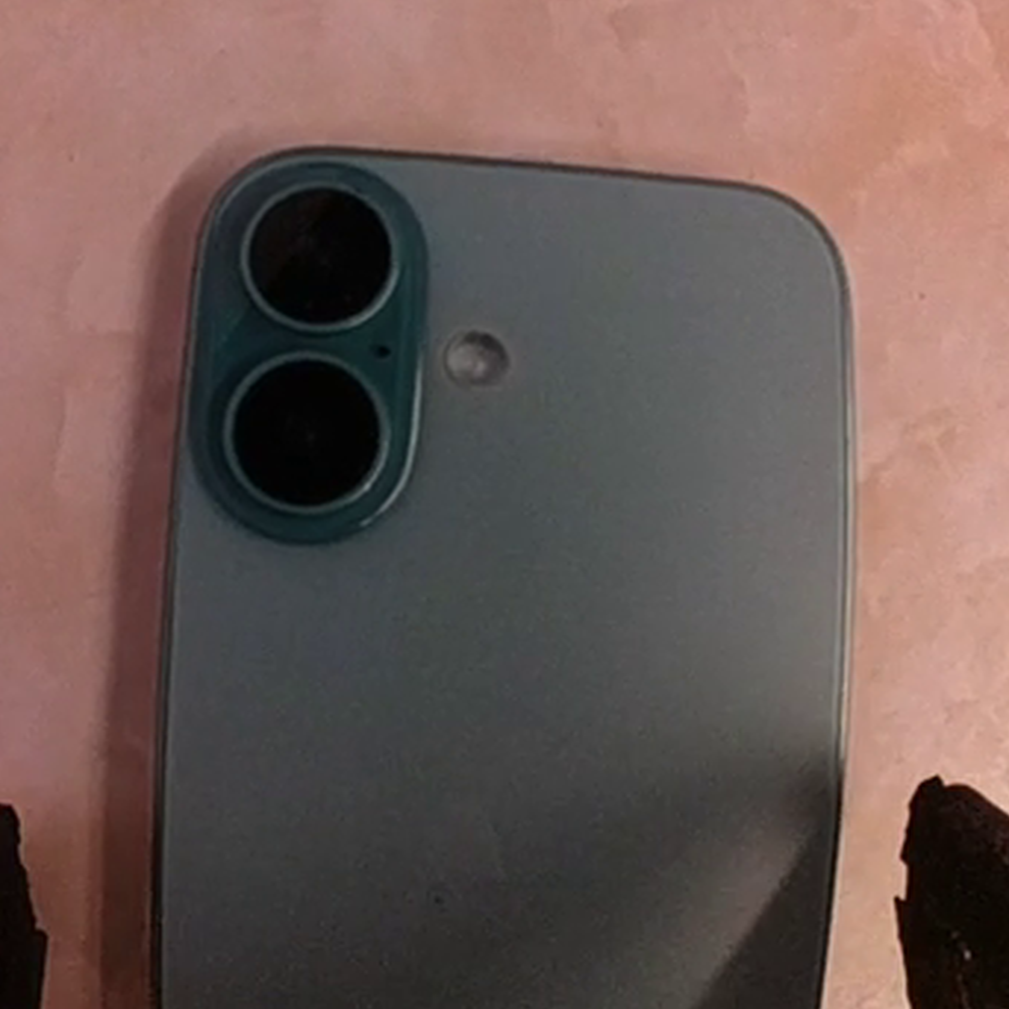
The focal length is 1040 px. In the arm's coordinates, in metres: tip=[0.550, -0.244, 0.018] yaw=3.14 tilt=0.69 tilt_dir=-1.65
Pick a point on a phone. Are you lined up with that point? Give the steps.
Phone: pixel (504, 657)
Where the gripper would land if lowered straight down: (466, 866)
Offset right in the image: about 0.004 m
Offset up in the image: about 0.021 m
Image right, in the arm's axes = (cos(yaw), sin(yaw)) = (cos(3.14), sin(3.14)) = (-1.000, 0.002)
Image up, in the arm's axes = (-sin(yaw), cos(yaw)) = (-0.002, -1.000)
Move = offset right * image right + offset up * image up = 0.004 * (-1.000, 0.002) + 0.021 * (-0.002, -1.000) = (-0.004, -0.021) m
New position = tip + move = (0.550, -0.244) + (-0.004, -0.021) = (0.546, -0.265) m
Distance to move = sqrt((-0.004)^2 + (-0.021)^2) = 0.021 m
Lined up (within 0.02 m)? 0.021 >= 0.02, so no
